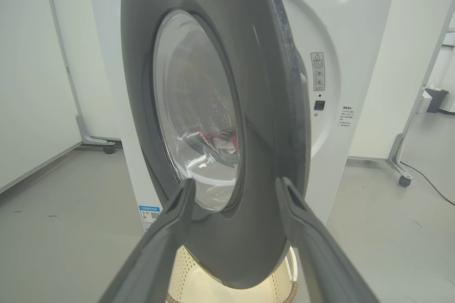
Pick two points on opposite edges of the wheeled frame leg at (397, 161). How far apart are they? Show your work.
Physical size ~ 22.0 cm
Edge pixels: (393, 143), (403, 186)
Size in pixels = sqrt((403 - 393)**2 + (186 - 143)**2) = 44 px
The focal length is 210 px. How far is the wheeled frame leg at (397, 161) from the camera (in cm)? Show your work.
Distance from the camera = focal length * physical size / size in pixels = 210 * 22.0 / 44 = 105.0 cm
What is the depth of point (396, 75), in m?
0.884
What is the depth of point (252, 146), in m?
0.138
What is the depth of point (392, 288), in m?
0.514
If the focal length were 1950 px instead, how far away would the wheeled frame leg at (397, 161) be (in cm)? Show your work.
Distance from the camera = focal length * physical size / size in pixels = 1950 * 22.0 / 44 = 975.0 cm
